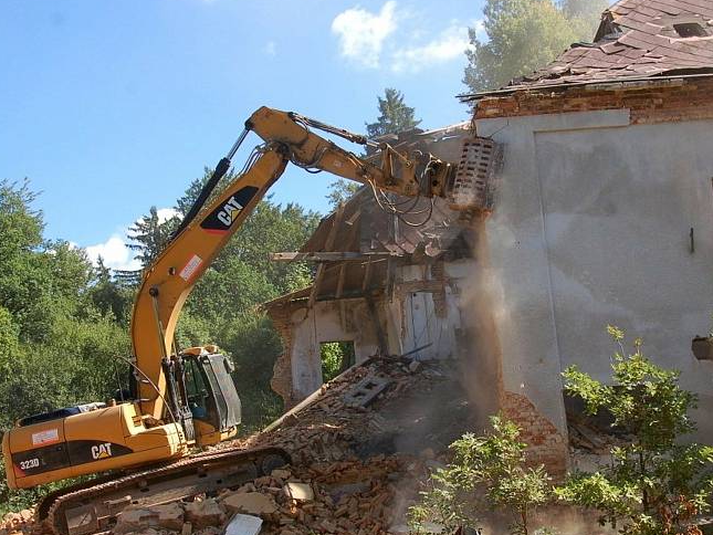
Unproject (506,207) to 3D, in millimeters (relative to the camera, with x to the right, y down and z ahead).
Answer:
(1998, -800, 10626)

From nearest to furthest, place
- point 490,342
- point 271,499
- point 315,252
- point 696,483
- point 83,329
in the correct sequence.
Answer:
point 696,483 < point 271,499 < point 490,342 < point 315,252 < point 83,329

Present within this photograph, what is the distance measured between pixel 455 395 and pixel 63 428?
7174 mm

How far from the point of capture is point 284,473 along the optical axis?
1099cm

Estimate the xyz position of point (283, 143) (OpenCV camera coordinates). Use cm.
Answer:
(-103, -176, 1133)

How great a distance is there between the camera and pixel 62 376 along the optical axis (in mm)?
24180

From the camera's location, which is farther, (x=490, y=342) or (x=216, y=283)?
(x=216, y=283)

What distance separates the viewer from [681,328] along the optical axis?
10.5 metres

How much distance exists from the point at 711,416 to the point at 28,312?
30.1m

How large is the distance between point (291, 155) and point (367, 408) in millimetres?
5381

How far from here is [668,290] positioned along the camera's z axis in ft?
34.7

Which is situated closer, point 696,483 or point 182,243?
point 696,483

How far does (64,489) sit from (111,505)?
128cm

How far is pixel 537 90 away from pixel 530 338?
3.26 m

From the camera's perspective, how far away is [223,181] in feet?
152

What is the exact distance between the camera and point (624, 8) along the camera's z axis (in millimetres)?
12741

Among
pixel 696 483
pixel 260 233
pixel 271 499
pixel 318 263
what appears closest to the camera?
pixel 696 483

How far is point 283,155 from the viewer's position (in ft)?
37.1

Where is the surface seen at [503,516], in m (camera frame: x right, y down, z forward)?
(1.74, 2.95, 9.41)

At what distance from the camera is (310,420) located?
46.8 ft

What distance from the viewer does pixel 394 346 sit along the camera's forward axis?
63.8 ft

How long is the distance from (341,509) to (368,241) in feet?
25.3

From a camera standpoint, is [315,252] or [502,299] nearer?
[502,299]
